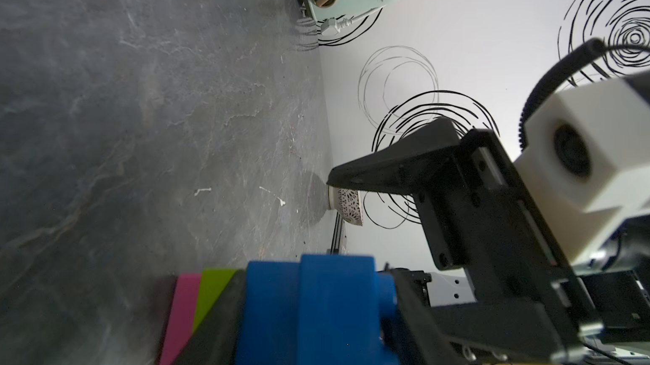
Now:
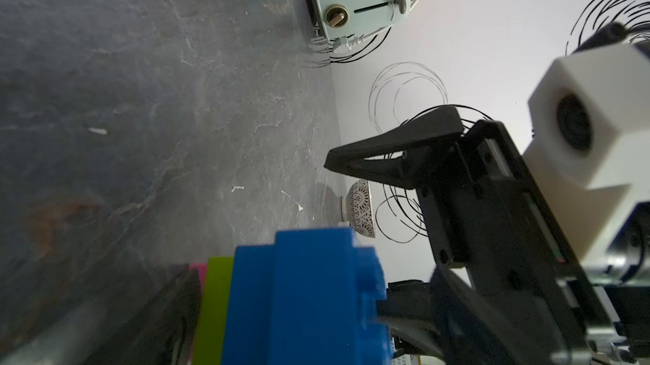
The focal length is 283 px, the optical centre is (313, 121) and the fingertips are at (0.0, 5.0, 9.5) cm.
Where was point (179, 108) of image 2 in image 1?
[116, 102]
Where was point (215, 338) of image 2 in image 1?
out of view
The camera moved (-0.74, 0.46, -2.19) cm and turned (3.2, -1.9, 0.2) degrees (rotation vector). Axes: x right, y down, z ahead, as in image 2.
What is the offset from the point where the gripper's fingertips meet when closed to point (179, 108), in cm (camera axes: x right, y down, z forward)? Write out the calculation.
In image 1: (116, 102)
Lens distortion: small
Without the rotation = (116, 102) rotated by (-3.2, 1.9, -0.2) degrees = (130, 119)
Parallax in x = 130 - 179 = -49 px
Pixels from centre = 130 - 313 = -183 px
Depth = (focal length × move right - pixels from centre × move ahead) / parallax = (283 × (-0.74) - (-183) × (-2.19)) / (-49) = (-209.42 - 400.77) / (-49) = -610.19 / (-49) = 12.5 cm
Right of the camera = (x - centre x) × depth / focal length = (179 - 313) × 12.5 / 283 = -5.9 cm
Down from the camera = (y - centre y) × depth / focal length = (108 - 121) × 12.5 / 283 = -0.6 cm
Offset = (right, down, depth) - fingertips = (-5.9, -0.6, 12.5) - (0.0, 5.0, 9.5) = (-5.9, -5.6, 3.0) cm
Between the fingers? no
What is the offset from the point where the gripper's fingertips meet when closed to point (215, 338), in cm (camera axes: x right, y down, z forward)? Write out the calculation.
In image 1: out of view, so can't triangulate
Depth by eye ≈ 8.9 cm
Right of the camera ≈ -3.1 cm
Down from the camera ≈ 6.4 cm
Offset = (right, down, depth) - fingertips = (-3.1, 6.4, 8.9) - (0.0, 5.0, 9.5) = (-3.1, 1.4, -0.6) cm
Between the fingers? maybe
